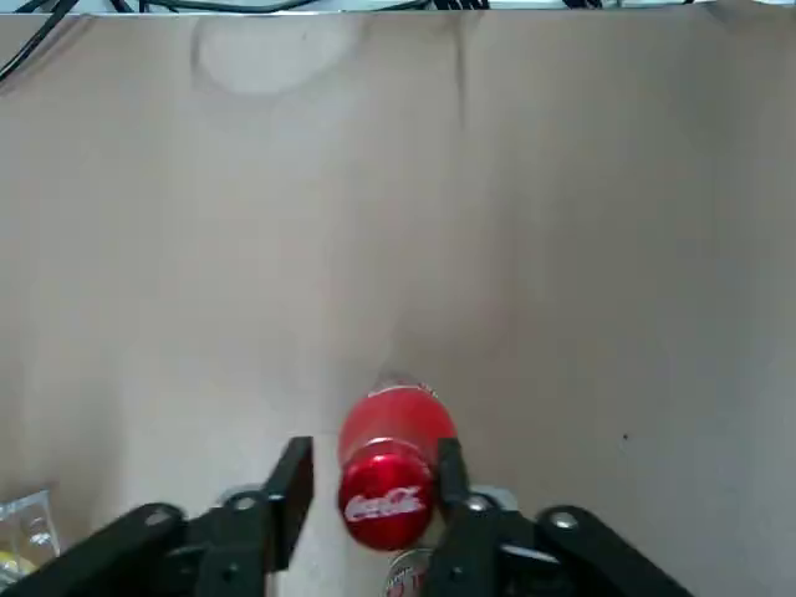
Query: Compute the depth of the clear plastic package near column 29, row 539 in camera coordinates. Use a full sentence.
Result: The clear plastic package near column 29, row 539 sits 30.6 cm from the camera.
